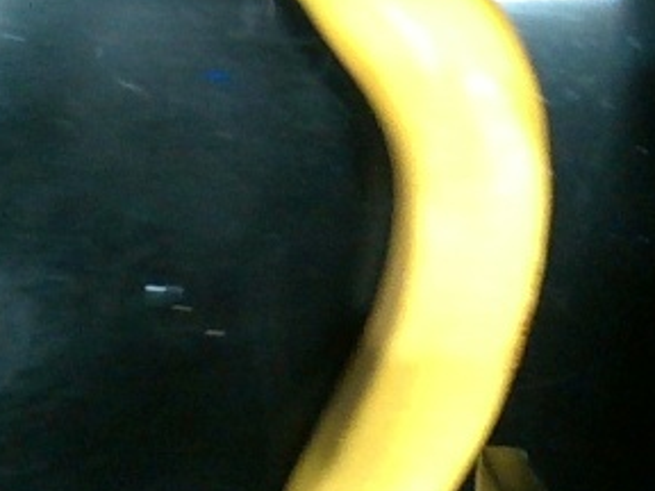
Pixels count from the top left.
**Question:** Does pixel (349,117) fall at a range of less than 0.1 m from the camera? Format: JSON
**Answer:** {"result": false}

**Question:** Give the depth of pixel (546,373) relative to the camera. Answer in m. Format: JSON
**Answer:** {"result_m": 0.259}

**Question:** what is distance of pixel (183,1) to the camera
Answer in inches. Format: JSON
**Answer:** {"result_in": 9.0}

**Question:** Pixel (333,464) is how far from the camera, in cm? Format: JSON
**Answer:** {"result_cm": 22.3}

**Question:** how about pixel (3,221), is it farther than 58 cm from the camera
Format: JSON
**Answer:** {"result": false}

